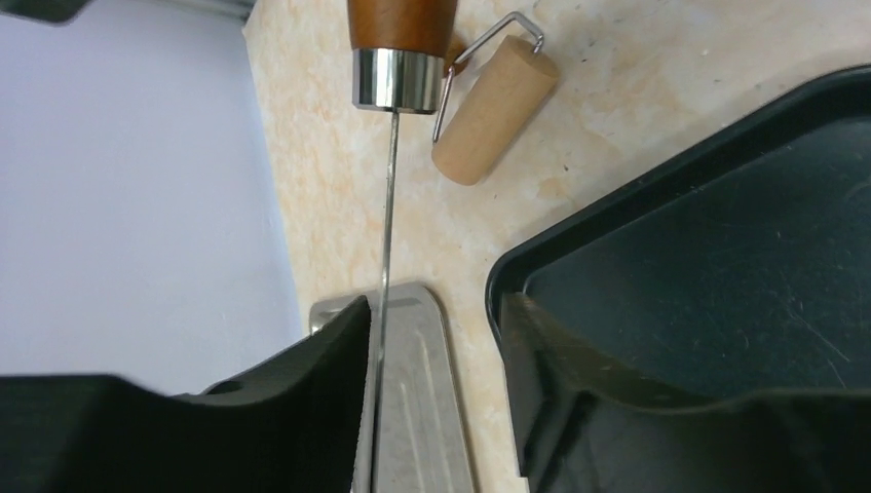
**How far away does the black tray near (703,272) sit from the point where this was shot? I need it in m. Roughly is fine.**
0.22

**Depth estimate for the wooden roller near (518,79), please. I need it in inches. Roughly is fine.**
10

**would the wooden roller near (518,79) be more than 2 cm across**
yep

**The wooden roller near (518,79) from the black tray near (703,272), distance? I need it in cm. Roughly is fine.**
14

